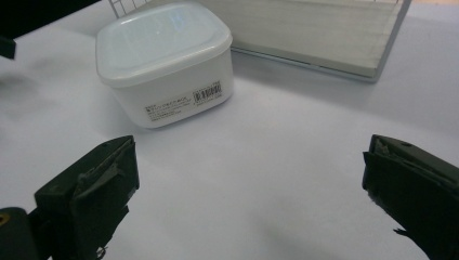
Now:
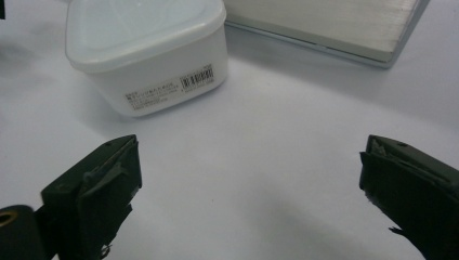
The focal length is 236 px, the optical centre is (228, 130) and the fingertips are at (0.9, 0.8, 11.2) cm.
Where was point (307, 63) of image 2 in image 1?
[304, 80]
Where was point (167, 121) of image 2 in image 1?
[180, 132]
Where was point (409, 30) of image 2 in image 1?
[388, 51]
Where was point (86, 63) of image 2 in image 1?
[114, 79]
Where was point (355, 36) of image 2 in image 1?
[344, 56]
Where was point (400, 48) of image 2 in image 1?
[382, 65]
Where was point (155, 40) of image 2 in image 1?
[173, 60]
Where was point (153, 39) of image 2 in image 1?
[172, 59]
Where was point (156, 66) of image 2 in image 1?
[173, 82]
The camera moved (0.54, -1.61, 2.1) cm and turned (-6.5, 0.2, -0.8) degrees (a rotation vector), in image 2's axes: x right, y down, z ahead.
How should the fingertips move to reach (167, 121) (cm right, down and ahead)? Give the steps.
Same point in image 1: (180, 132)
Lens distortion: small
Corrected for the turn = (180, 132) rotated by (6.5, -0.2, 0.8) degrees = (179, 104)
Disparity in y = 104 - 121 = -17 px
Pixels from centre = 104 - 130 = -26 px
Depth = (focal length · move down - pixels from centre · move ahead) / disparity = (236 · (-1.61) - (-26) · 2.1) / (-17) = (-379.96 - (-54.6)) / (-17) = -325.36 / (-17) = 19.1 cm
Right of the camera = (x - centre x) · depth / focal length = (167 - 228) · 19.1 / 236 = -4.9 cm
Down from the camera = (y - centre y) · depth / focal length = (121 - 130) · 19.1 / 236 = -0.7 cm
From the fingertips = (right, down, depth) - fingertips = (-4.9, -0.7, 19.1) - (0.9, 0.8, 11.2) = (-5.8, -1.5, 7.9) cm
If I closed now, would that point be between the fingertips? no
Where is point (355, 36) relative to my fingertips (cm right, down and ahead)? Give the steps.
Same point in image 1: (344, 56)
Lens distortion: small
Corrected for the turn = (344, 56) rotated by (6.5, -0.2, 0.8) degrees = (349, 27)
Disparity in y = 27 - 36 = -9 px, too small to triangulate
Estimated depth ≈ 20.1 cm
Right of the camera ≈ 11.0 cm
Down from the camera ≈ -8.1 cm
From the fingertips = (right, down, depth) - fingertips = (11.0, -8.1, 20.1) - (0.9, 0.8, 11.2) = (10.1, -8.9, 8.9) cm
If I closed now, would that point be between the fingertips? no
